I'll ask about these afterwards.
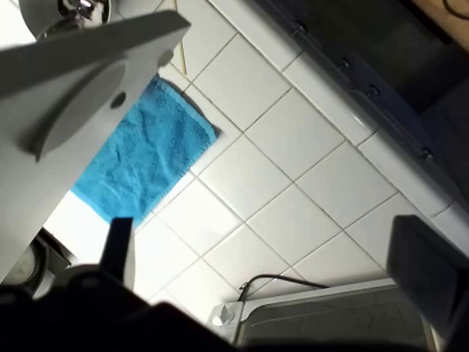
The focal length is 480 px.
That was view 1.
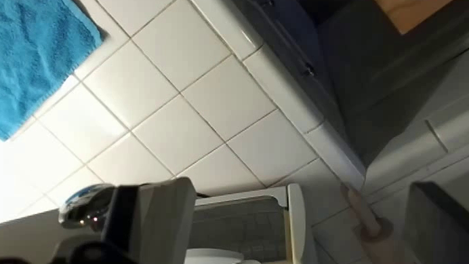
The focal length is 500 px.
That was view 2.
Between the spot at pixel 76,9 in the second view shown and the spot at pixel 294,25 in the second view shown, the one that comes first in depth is the spot at pixel 76,9 in the second view shown.
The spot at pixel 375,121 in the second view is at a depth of 931 mm.
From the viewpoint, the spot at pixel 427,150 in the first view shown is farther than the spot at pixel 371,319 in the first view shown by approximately 132 mm.
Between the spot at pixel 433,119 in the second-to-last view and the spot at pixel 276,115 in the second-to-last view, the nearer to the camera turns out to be the spot at pixel 276,115 in the second-to-last view.
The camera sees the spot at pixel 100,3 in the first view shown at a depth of 685 mm.
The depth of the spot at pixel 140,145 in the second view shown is 825 mm.
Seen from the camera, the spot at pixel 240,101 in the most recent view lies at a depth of 774 mm.
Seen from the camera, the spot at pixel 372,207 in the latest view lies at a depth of 849 mm.
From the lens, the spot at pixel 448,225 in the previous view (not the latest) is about 751 mm away.
